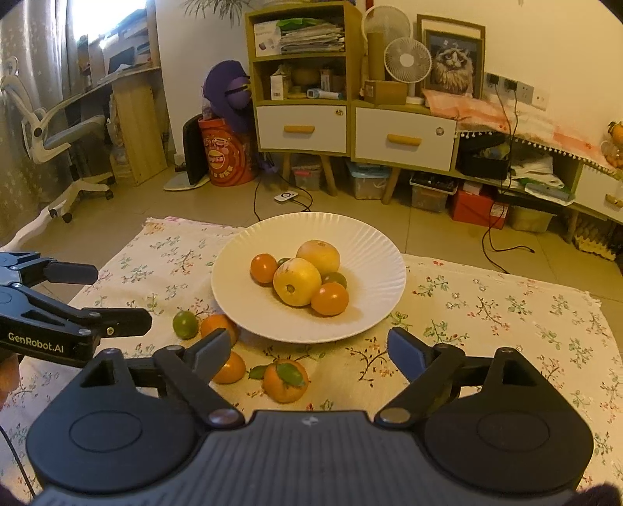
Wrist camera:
Would turning the camera left reduce the error in centring the floral cloth at pixel x=477, y=310? Answer: no
If the floral cloth at pixel x=477, y=310 gets towed away from the middle of the image, which side goes last, right or left? Answer: left
